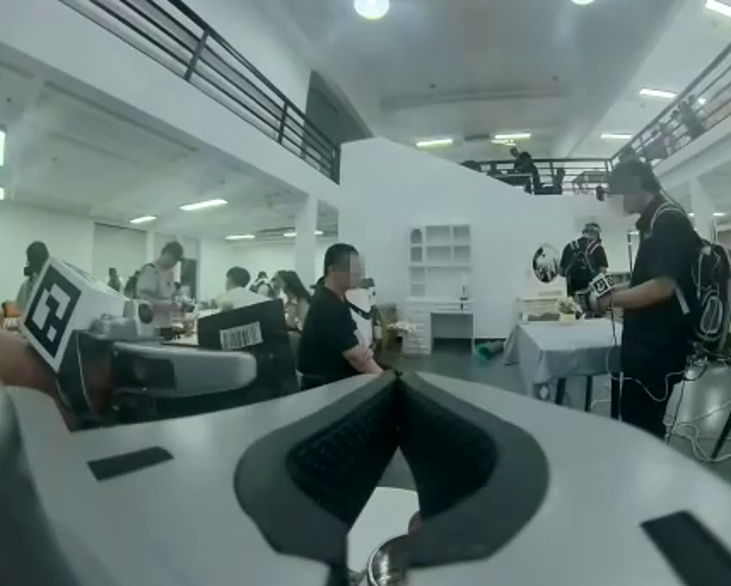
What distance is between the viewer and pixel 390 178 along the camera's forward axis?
434.3 cm

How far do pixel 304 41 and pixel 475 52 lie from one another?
3686mm

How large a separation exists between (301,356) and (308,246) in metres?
2.774

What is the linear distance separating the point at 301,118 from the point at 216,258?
5.156 metres

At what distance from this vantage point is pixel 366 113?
18.484 ft

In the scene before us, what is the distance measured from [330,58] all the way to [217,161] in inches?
139.41

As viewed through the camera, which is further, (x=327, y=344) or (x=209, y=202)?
(x=209, y=202)

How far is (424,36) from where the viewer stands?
3510 millimetres

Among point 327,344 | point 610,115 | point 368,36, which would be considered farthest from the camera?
point 610,115

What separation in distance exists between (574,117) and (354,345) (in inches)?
346.85

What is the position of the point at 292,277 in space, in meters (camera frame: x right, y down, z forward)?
(-0.814, -0.159, 2.880)

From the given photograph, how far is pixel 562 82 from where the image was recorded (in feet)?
13.369

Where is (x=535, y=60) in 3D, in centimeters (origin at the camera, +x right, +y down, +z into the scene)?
(386.5, -522.7, 365.6)

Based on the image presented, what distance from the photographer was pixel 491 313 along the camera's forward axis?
3.844 m

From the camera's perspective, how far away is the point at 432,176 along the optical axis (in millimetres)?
4061

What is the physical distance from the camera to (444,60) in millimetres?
4109

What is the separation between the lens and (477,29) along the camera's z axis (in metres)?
3.191

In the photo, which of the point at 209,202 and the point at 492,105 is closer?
the point at 209,202

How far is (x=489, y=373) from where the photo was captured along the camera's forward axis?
3033mm

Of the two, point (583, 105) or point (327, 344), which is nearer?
point (327, 344)

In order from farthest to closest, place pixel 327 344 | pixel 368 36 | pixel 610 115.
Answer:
pixel 610 115 > pixel 368 36 > pixel 327 344

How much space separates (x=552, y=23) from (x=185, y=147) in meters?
6.963

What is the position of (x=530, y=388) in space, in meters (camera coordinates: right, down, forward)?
(0.908, 0.577, 1.288)
